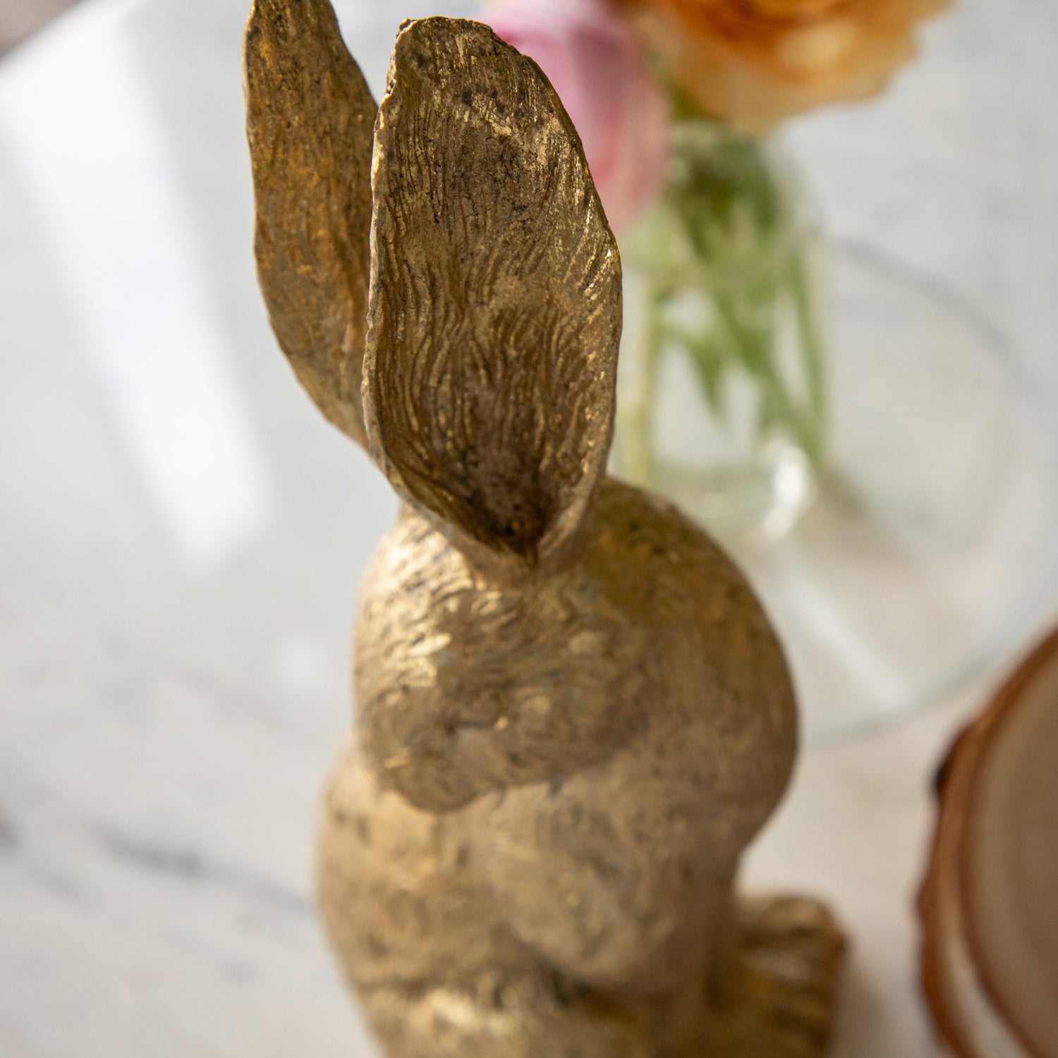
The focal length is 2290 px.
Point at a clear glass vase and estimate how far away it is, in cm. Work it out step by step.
Location: (725, 338)
Edges: (721, 126), (731, 542)
Size in pixels = sqrt((731 - 721)^2 + (542 - 126)^2) = 416 px
True size: about 10.0 cm
Distance = focal length * true size / size in pixels = 2290 * 10.0 / 416 = 55.0 cm
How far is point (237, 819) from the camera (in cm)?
55.2
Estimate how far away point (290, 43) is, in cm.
36.4
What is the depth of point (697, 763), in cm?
40.8
